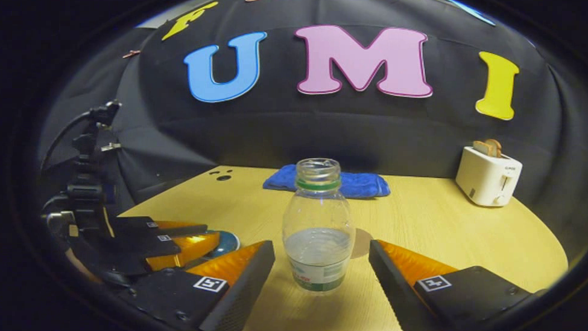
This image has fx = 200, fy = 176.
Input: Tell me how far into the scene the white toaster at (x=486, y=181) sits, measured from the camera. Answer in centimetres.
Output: 31.5 centimetres
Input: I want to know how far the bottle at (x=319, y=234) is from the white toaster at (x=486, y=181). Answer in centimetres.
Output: 51.6 centimetres
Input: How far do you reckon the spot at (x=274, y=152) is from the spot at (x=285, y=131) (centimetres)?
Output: 10.4 centimetres
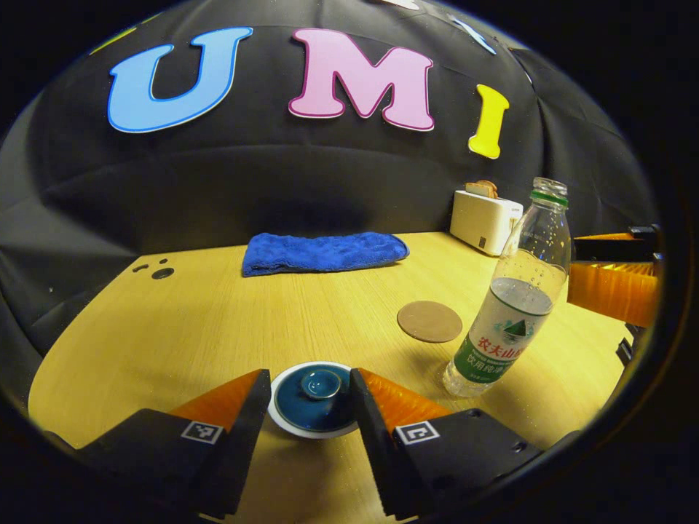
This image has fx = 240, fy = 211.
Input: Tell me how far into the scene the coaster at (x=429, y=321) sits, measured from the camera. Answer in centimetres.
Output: 29.9 centimetres
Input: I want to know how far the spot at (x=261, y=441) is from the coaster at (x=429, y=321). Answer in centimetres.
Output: 25.9 centimetres
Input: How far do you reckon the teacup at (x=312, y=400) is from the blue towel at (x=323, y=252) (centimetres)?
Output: 37.6 centimetres
